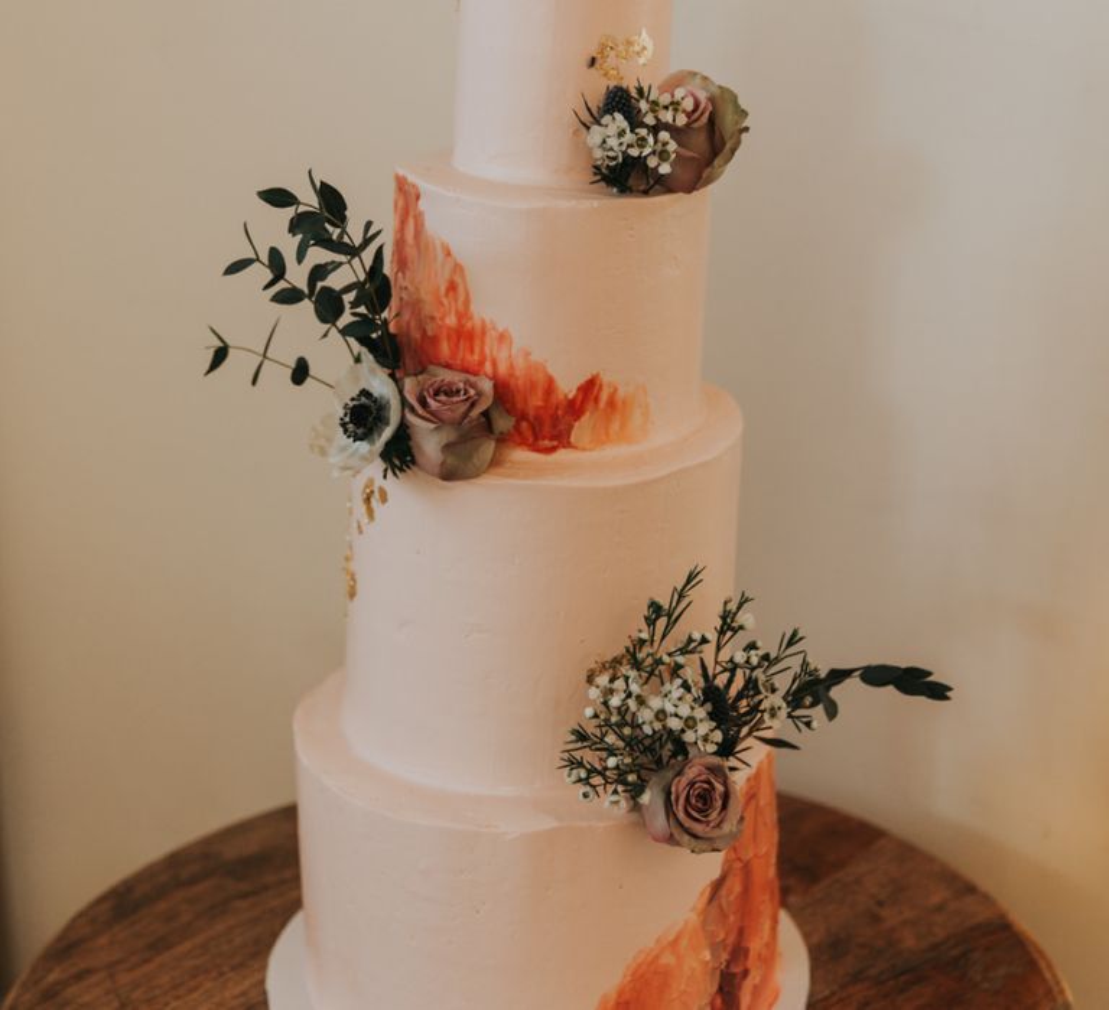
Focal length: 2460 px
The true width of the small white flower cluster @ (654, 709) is 7 centimetres.
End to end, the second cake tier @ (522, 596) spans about 25 centimetres.
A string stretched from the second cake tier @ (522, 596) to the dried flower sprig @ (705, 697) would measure 11 centimetres.
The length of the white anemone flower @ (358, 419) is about 6 centimetres.
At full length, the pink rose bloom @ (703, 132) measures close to 6 centimetres.
